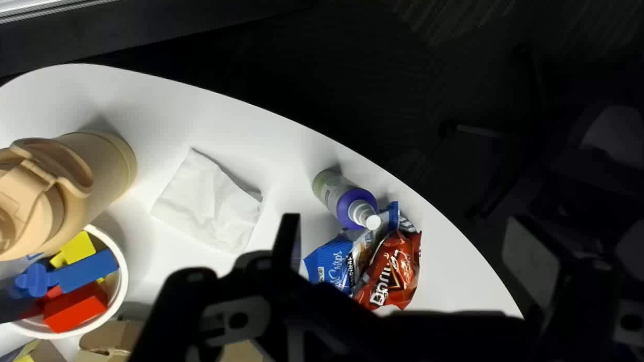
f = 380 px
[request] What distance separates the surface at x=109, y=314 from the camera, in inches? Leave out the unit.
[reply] 18.8
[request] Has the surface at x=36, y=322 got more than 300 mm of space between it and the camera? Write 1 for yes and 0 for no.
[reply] 1
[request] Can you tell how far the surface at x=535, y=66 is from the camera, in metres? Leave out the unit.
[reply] 1.430
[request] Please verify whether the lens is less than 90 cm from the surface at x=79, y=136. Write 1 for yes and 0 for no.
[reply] 1
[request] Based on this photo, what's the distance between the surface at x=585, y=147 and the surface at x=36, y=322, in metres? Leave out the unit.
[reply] 1.315
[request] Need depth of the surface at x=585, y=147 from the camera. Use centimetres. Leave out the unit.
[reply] 110.6
